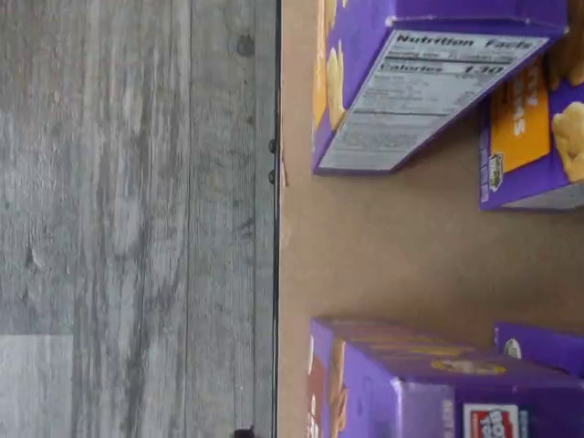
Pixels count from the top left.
Operator: please estimate depth for pixel (476,140)
(Unit: centimeters) A rough figure will do. Just the number.
Robot: 34
Operator: So how far away from us is pixel (526,246) in this picture in centimeters? A rough figure will do. Just the number.
Robot: 34
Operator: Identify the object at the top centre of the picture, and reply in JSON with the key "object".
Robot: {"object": "purple snack box"}
Operator: Need depth of the grey floor at (109,201) from the camera. (Unit: centimeters) A rough figure will do. Just the number.
Robot: 39
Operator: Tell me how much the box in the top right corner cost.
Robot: The photo doesn't show what that box cost, so I can't tell.
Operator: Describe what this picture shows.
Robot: Several purple snack boxes sit on a brown surface beside a grey, wood-look floor, seen from above.
